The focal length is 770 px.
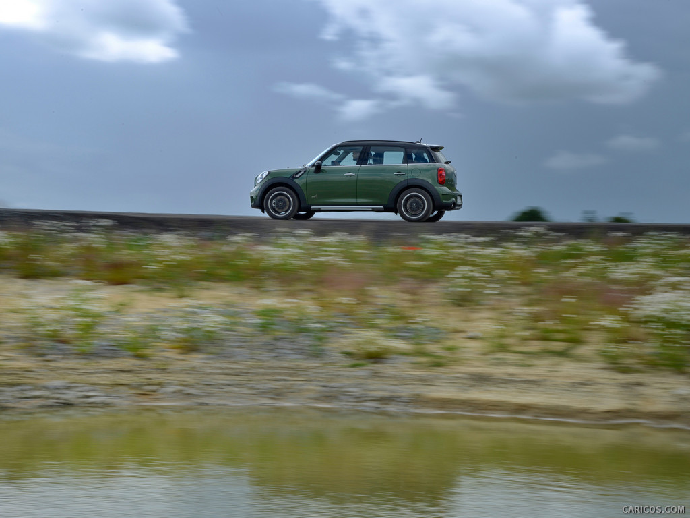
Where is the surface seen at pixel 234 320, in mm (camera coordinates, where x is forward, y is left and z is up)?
(8266, 1186, -664)

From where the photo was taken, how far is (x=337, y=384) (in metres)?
6.82

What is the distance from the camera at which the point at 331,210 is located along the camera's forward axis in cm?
1548

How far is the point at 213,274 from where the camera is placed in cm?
1017

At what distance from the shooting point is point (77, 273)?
1014cm

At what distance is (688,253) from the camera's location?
1104 cm

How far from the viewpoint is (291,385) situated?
6.81m

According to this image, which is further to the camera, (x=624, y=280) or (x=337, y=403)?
(x=624, y=280)

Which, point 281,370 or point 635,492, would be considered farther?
point 281,370

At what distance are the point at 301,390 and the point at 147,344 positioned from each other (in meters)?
1.79

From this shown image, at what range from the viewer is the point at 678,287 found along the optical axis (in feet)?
30.7

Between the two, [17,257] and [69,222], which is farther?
[69,222]

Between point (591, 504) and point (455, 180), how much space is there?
1141 cm

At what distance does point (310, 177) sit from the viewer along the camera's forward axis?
603 inches

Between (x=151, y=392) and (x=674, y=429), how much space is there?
171 inches

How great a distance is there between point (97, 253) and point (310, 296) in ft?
11.5

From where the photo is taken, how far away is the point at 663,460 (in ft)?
17.3

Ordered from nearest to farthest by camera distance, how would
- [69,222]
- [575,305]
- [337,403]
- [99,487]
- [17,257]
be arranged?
1. [99,487]
2. [337,403]
3. [575,305]
4. [17,257]
5. [69,222]

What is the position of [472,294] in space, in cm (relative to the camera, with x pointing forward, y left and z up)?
(931, -154, -43)

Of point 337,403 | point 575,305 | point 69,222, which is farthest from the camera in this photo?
point 69,222

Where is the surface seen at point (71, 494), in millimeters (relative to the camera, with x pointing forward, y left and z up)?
(4281, 1527, -1309)

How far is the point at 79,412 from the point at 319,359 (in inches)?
88.0

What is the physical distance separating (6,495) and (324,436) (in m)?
2.22
